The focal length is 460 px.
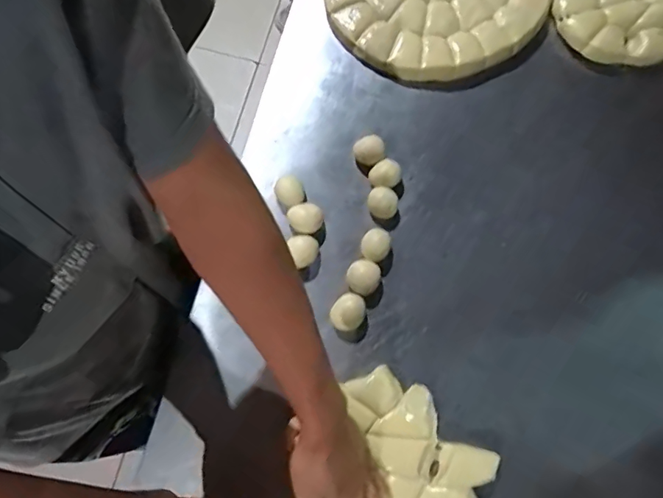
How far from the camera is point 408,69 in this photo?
0.615m

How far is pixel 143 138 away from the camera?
0.264 m

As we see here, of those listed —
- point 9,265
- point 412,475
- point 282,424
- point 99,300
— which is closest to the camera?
point 9,265

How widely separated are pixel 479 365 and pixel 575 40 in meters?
0.471

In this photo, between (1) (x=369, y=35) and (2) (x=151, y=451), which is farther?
(1) (x=369, y=35)

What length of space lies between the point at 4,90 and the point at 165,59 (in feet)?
0.261

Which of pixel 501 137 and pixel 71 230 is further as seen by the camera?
pixel 501 137

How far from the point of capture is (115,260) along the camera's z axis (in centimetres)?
36.0

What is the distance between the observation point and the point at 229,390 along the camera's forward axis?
1.724 ft

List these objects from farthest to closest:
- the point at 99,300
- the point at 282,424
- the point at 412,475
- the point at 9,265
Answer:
the point at 282,424, the point at 412,475, the point at 99,300, the point at 9,265

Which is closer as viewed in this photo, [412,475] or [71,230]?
[71,230]

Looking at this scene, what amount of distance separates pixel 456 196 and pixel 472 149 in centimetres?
6.5

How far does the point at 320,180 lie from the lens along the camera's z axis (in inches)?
23.62

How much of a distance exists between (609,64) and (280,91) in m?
0.456

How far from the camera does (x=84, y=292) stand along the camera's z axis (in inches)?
13.77

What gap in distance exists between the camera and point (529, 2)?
0.635 meters

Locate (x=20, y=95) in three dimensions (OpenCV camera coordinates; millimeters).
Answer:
(-149, -73, 221)

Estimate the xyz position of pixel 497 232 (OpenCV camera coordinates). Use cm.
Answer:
(20.9, -2.1, 58.1)

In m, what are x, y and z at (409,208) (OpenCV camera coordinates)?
(0.101, -0.052, 0.600)

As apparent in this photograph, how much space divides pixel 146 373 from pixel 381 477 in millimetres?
308

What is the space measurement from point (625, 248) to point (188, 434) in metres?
0.551

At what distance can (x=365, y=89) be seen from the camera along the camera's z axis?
625 mm

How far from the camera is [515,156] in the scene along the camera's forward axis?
59.2 centimetres
